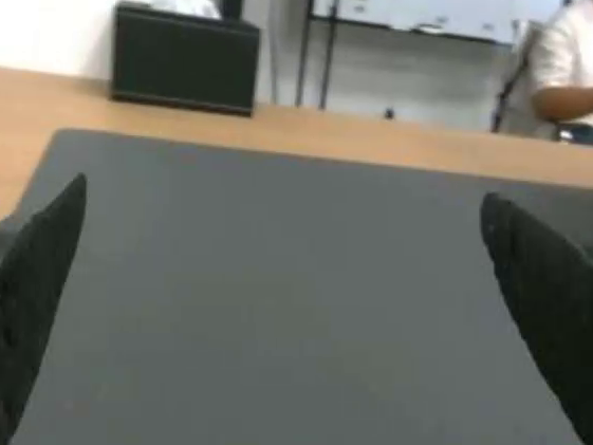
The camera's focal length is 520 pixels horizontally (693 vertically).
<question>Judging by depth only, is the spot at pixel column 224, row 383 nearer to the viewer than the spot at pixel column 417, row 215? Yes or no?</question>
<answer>yes</answer>
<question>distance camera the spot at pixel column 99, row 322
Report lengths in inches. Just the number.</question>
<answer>11.2</answer>
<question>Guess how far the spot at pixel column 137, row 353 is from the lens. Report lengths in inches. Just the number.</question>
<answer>10.7</answer>
